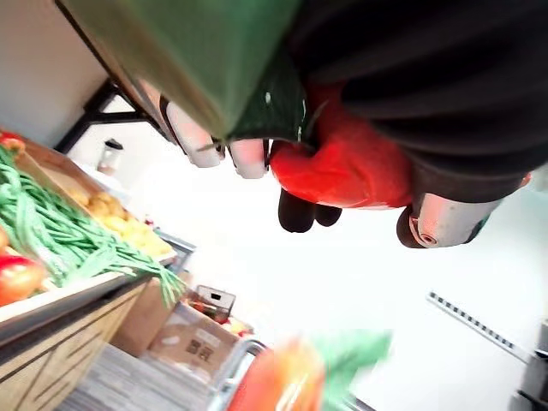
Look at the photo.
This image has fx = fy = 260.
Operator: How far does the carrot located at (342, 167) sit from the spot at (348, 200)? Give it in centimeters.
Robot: 1.3 centimetres.
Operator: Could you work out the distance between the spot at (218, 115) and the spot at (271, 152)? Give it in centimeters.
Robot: 4.4 centimetres.
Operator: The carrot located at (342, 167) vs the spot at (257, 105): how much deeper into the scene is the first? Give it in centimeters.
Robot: 2.0 centimetres.
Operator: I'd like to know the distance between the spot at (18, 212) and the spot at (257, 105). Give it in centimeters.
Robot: 55.3 centimetres.
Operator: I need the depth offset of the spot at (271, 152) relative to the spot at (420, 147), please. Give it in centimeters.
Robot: 4.7 centimetres.
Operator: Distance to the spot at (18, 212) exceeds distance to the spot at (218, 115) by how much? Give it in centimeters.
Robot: 35.6 centimetres.
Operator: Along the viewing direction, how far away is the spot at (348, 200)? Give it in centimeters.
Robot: 9.5 centimetres.
